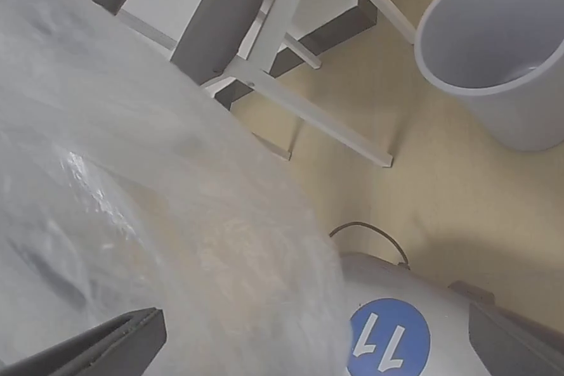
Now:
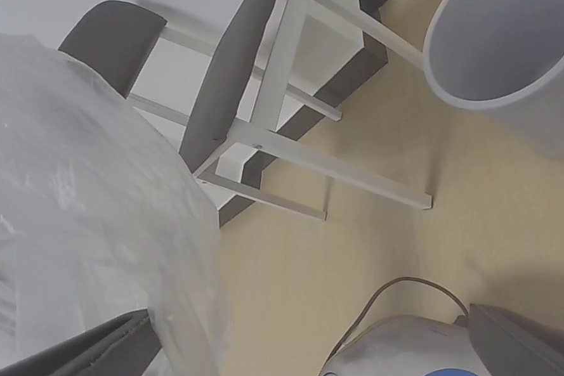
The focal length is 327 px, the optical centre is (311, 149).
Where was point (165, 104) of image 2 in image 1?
[155, 25]
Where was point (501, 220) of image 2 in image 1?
[449, 190]
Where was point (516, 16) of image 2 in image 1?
[505, 18]
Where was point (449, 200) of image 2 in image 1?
[407, 163]
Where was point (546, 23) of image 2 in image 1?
[530, 31]
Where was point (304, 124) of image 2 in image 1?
[284, 65]
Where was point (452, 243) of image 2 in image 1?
[402, 201]
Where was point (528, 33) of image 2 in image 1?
[512, 35]
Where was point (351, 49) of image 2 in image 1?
[345, 4]
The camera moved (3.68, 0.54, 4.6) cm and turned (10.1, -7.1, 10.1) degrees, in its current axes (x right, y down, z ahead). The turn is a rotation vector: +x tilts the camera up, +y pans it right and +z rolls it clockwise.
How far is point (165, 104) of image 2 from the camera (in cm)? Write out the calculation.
Match in image 1: (155, 25)
Lens distortion: too large to triangulate
Depth by eye: about 113.9 cm
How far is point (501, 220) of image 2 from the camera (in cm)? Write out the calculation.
Match in image 1: (449, 190)
Lens distortion: too large to triangulate
Depth by eye: about 47.7 cm
